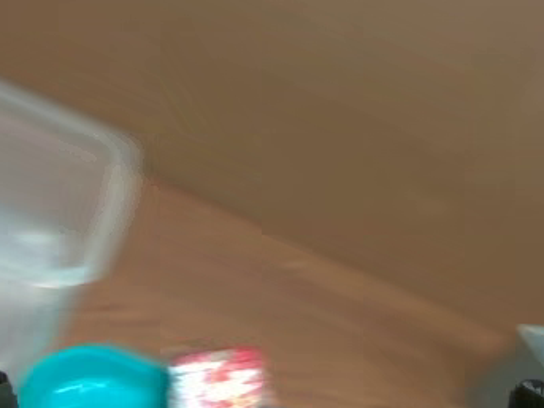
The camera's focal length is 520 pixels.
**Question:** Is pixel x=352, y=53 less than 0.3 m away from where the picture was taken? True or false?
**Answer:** false

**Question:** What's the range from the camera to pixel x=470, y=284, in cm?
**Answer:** 73.2

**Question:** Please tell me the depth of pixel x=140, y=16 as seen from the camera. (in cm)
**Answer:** 55.3

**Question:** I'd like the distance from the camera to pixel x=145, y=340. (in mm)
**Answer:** 381

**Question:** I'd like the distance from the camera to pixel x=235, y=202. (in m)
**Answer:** 0.652

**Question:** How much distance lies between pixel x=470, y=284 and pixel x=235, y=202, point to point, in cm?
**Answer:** 35.7

